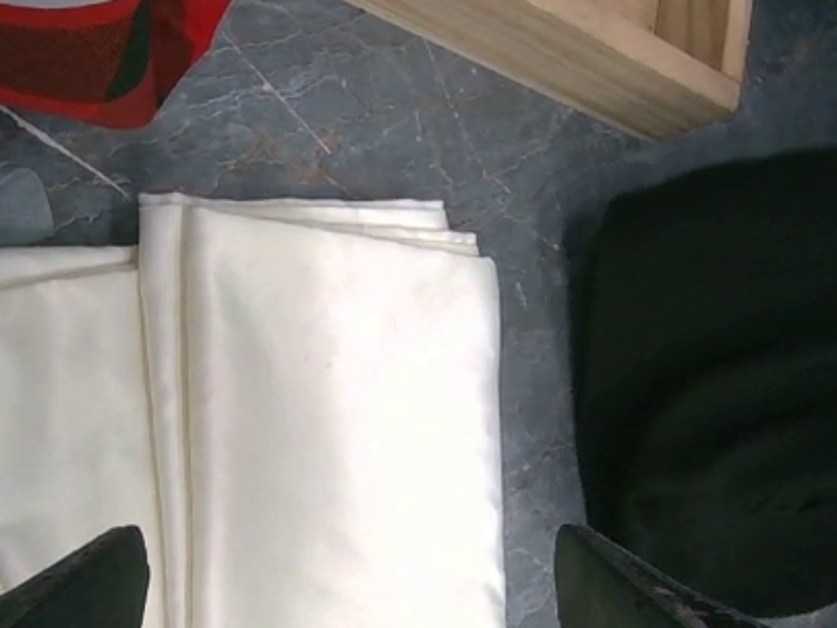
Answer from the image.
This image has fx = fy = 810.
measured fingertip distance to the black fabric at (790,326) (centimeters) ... 33.1
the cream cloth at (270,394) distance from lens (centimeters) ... 30.6
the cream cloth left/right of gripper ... left
